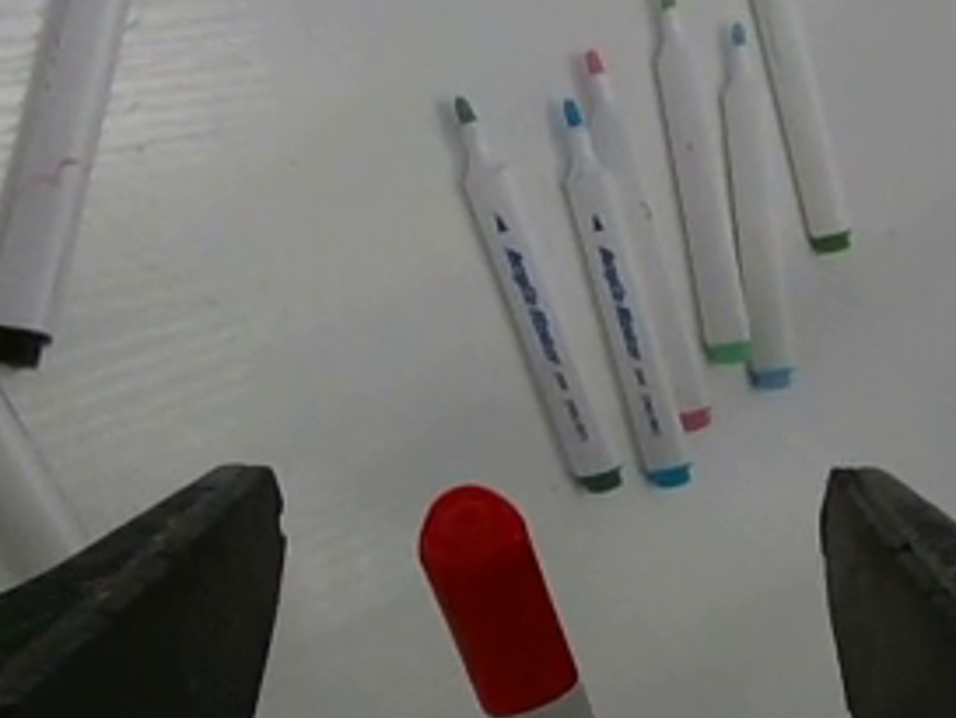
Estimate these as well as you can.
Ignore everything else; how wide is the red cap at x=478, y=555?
About 0.5 in.
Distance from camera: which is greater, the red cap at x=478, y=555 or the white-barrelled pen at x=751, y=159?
The white-barrelled pen.
